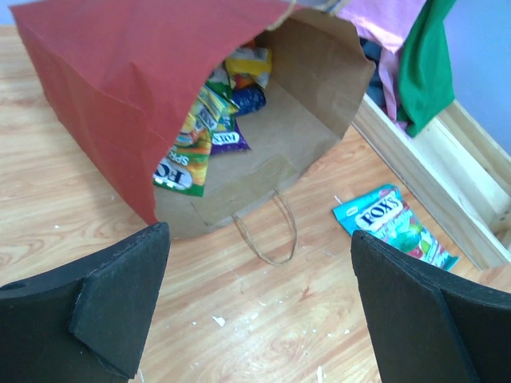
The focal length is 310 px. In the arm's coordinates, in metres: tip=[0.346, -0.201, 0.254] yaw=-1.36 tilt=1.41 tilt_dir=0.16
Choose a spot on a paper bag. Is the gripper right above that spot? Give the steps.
Paper bag: at (123, 65)
Where the gripper would land: (192, 312)
Gap right in the image ≈ -0.097 m
Gap up in the image ≈ 0.144 m
Image right, in the arm's axes = (cos(yaw), sin(yaw)) = (cos(-1.36), sin(-1.36)) = (0.209, -0.978)
Image up, in the arm's axes = (-sin(yaw), cos(yaw)) = (0.978, 0.209)
Move = gap right × image right + gap up × image up = -0.097 × (0.209, -0.978) + 0.144 × (0.978, 0.209) = (0.121, 0.125) m
Goal = tip + move = (0.346, -0.201) + (0.121, 0.125) = (0.467, -0.076) m
Distance to move = √(0.121² + 0.125²) = 0.174 m
Lined up (within 0.02 m)? 0.174 ≥ 0.02, so no
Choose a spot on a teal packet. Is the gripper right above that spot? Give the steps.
Teal packet: at (380, 213)
Where the gripper would land: (192, 312)
Gap right in the image ≈ 0.261 m
Gap up in the image ≈ 0.160 m
Image right, in the arm's axes = (cos(yaw), sin(yaw)) = (cos(-1.36), sin(-1.36)) = (0.209, -0.978)
Image up, in the arm's axes = (-sin(yaw), cos(yaw)) = (0.978, 0.209)
Move = gap right × image right + gap up × image up = 0.261 × (0.209, -0.978) + 0.160 × (0.978, 0.209) = (0.211, -0.222) m
Goal = tip + move = (0.346, -0.201) + (0.211, -0.222) = (0.557, -0.423) m
Distance to move = √(0.211² + (-0.222)²) = 0.306 m
Lined up (within 0.02 m)? 0.306 ≥ 0.02, so no
